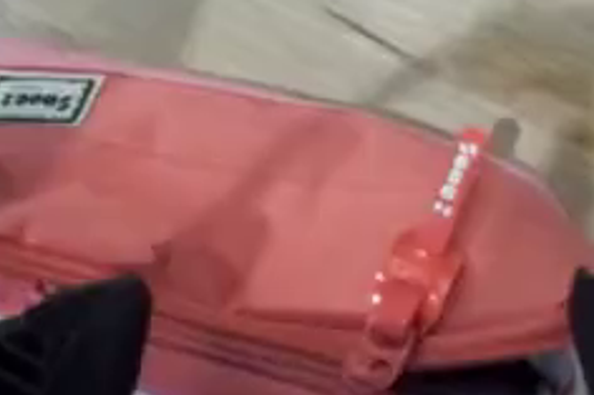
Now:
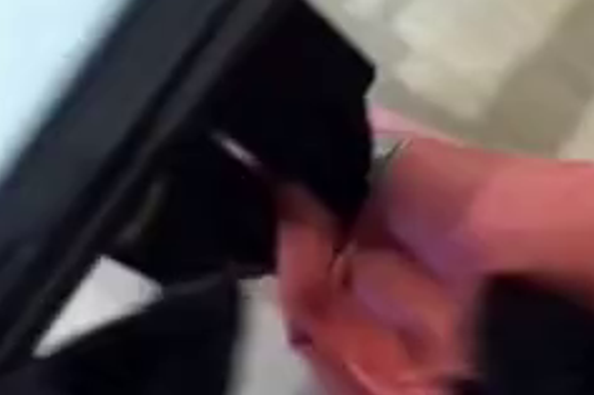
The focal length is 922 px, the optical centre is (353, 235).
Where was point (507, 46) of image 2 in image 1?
out of view
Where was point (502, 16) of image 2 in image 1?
out of view
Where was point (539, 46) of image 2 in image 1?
out of view
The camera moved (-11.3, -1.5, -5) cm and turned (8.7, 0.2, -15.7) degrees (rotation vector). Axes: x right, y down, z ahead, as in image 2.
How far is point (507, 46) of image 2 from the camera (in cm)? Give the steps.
Match in image 1: out of view, so can't triangulate
Depth by eye ~ 36.2 cm
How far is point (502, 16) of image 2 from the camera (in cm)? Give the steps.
Match in image 1: out of view, so can't triangulate
Depth by eye ~ 36.4 cm
